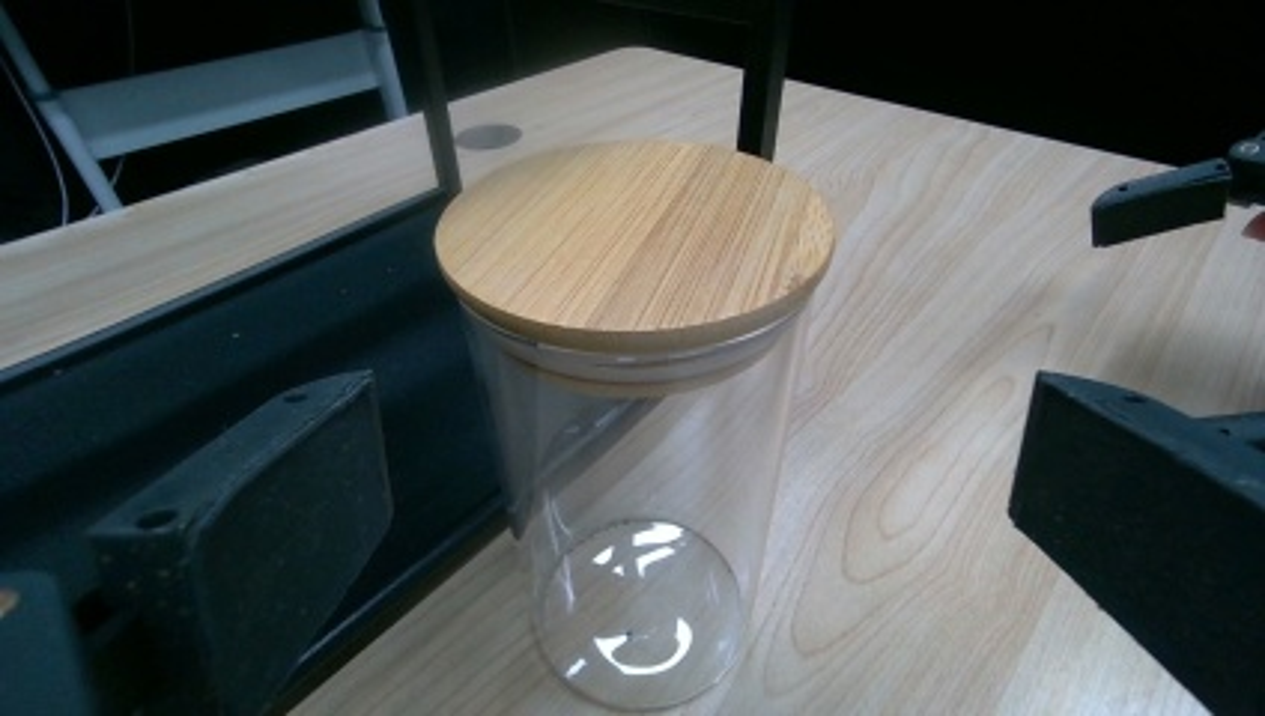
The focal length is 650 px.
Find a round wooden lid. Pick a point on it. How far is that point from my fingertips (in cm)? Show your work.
Where the fingertips would meet: at (691, 395), depth: about 11.2 cm
Round wooden lid: at (625, 246), depth: about 10.5 cm
Forward = object depth - fingertip depth = 10.5 - 11.2 = -0.7 cm
Right of the fingertips: about -1.1 cm
Down from the fingertips: about -2.5 cm
Total distance = sqrt(forward^2 + right^2 + down^2) = sqrt((-0.7)^2 + (-1.1)^2 + (-2.5)^2) = 2.8 cm
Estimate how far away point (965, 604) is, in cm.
19.1
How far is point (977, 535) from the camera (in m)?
0.21
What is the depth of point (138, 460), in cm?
22.3
